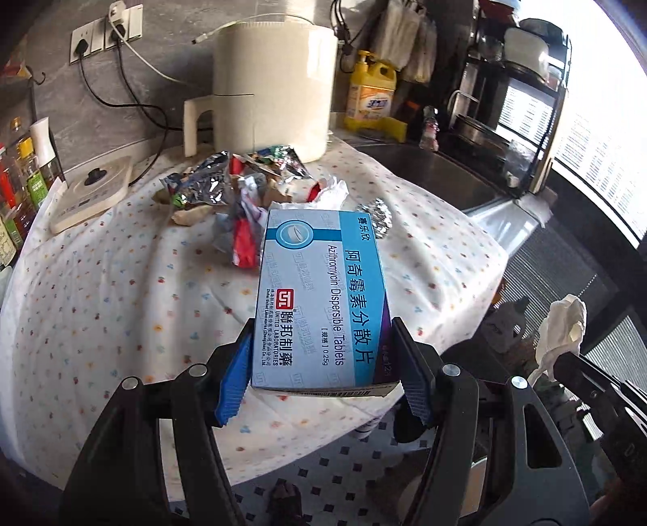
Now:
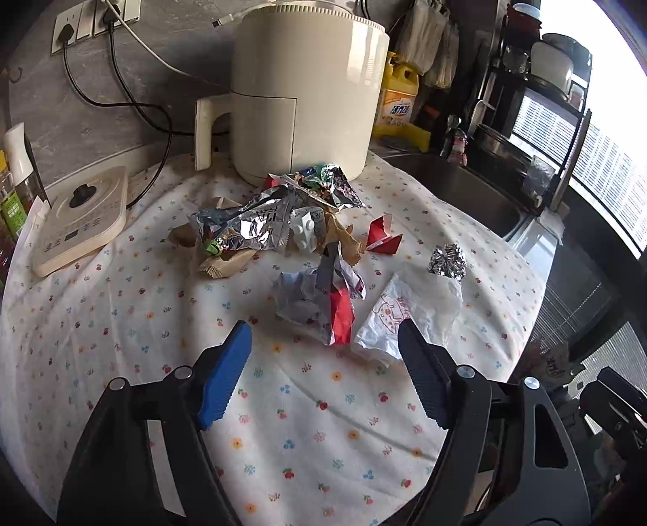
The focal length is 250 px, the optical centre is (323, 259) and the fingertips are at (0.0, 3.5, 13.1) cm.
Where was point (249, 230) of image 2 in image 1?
[202, 188]
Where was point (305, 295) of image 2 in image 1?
[226, 227]
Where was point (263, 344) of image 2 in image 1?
[200, 266]
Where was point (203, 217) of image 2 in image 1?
[168, 179]
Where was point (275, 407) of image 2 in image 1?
[194, 308]
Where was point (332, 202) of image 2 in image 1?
[279, 172]
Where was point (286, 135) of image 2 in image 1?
[248, 124]
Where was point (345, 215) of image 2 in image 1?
[295, 185]
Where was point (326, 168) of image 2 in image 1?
[280, 149]
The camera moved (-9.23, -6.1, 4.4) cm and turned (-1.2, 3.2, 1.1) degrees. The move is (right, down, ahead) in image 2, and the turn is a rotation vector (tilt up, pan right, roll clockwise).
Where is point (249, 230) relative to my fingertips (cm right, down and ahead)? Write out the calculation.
In image 1: (202, 188)
Lens distortion: too large to triangulate
Depth ≈ 21.1 cm
Right of the camera ≈ -6.4 cm
Down from the camera ≈ -2.6 cm
Offset = (right, down, depth) − fingertips = (-6.4, -2.6, 21.1) − (0.0, 3.5, 13.1) = (-6.4, -6.1, 8.0) cm
Would the fingertips close on that exact spot? no
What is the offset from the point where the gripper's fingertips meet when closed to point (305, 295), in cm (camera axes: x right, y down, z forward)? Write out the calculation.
In image 1: (226, 227)
Lens distortion: too large to triangulate
Depth ≈ 18.0 cm
Right of the camera = (x − centre x) × depth / focal length = (305 − 323) × 18.0 / 250 = -1.3 cm
Down from the camera = (y − centre y) × depth / focal length = (295 − 259) × 18.0 / 250 = 2.6 cm
Offset = (right, down, depth) − fingertips = (-1.3, 2.6, 18.0) − (0.0, 3.5, 13.1) = (-1.3, -0.9, 4.9) cm
Would the fingertips close on that exact spot? no
